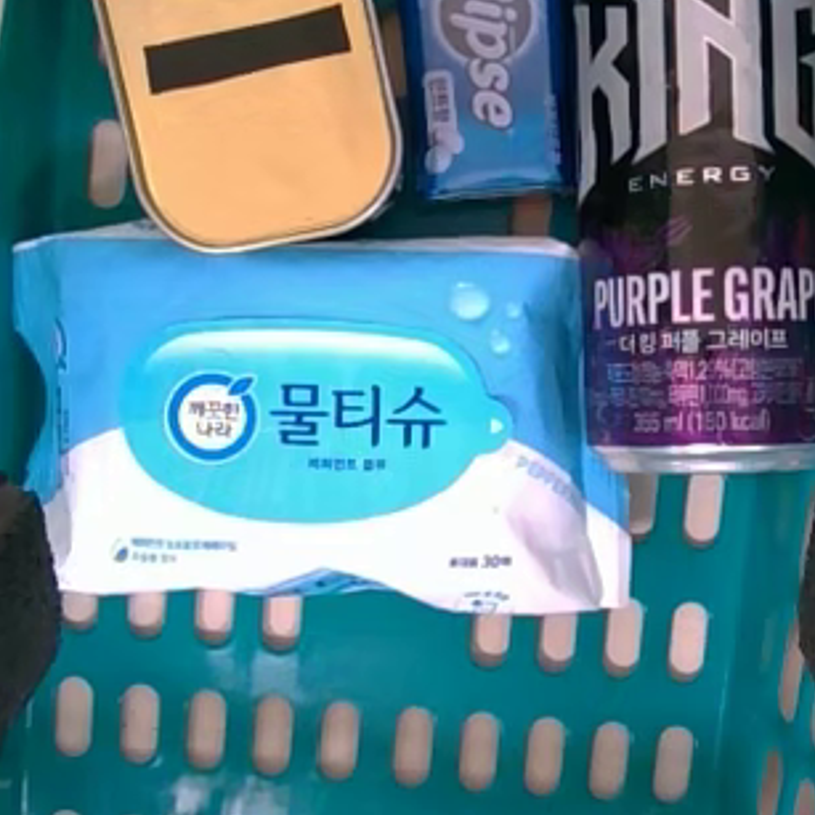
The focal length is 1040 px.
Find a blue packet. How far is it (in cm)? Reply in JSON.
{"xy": [346, 415], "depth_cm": 22.7}
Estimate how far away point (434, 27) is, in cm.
24.2
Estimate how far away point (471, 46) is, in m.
0.24
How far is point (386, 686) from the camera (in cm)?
27.8
